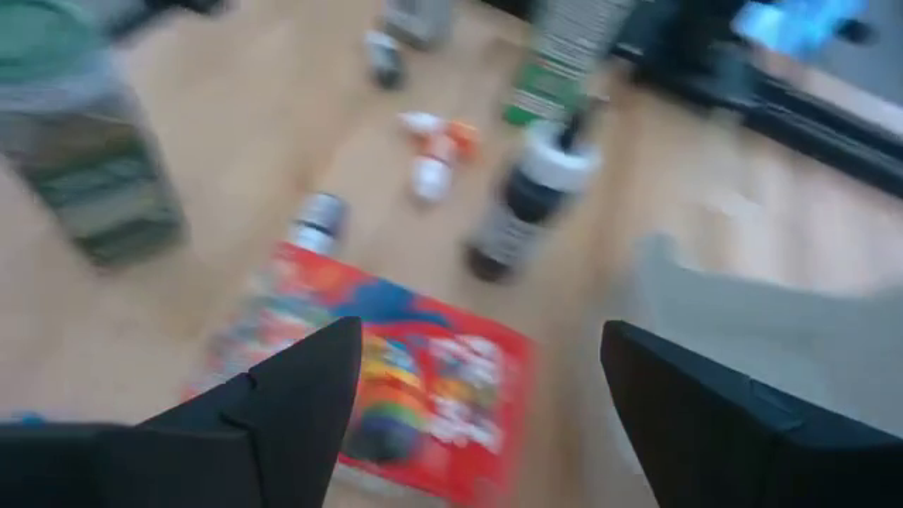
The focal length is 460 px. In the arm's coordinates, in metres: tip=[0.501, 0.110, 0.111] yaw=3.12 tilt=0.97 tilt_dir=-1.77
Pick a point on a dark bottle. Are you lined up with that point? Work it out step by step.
Dark bottle: pixel (529, 191)
Going straight down, the gripper lands at: (423, 418)
Offset right in the image ≈ 0.036 m
Offset up in the image ≈ 0.089 m
Image right, in the arm's axes = (cos(yaw), sin(yaw)) = (cos(3.12), sin(3.12)) = (-1.000, 0.022)
Image up, in the arm's axes = (-sin(yaw), cos(yaw)) = (-0.022, -1.000)
Move = offset right × image right + offset up × image up = 0.036 × (-1.000, 0.022) + 0.089 × (-0.022, -1.000) = (-0.038, -0.088) m
New position = tip + move = (0.501, 0.110) + (-0.038, -0.088) = (0.463, 0.022) m
Length of the move = √((-0.038)² + (-0.088)²) = 0.096 m
Lined up (within 0.02 m)? 0.096 ≥ 0.02, so no
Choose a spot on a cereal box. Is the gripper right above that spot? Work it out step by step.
Cereal box: pixel (374, 373)
Going straight down, the gripper lands at: (423, 418)
Offset right in the image ≈ -0.019 m
Offset up in the image ≈ 0.015 m
Image right, in the arm's axes = (cos(yaw), sin(yaw)) = (cos(3.12), sin(3.12)) = (-1.000, 0.022)
Image up, in the arm's axes = (-sin(yaw), cos(yaw)) = (-0.022, -1.000)
Move = offset right × image right + offset up × image up = -0.019 × (-1.000, 0.022) + 0.015 × (-0.022, -1.000) = (0.019, -0.015) m
New position = tip + move = (0.501, 0.110) + (0.019, -0.015) = (0.520, 0.095) m
Length of the move = √(0.019² + (-0.015)²) = 0.024 m
Lined up (within 0.02 m)? 0.024 ≥ 0.02, so no
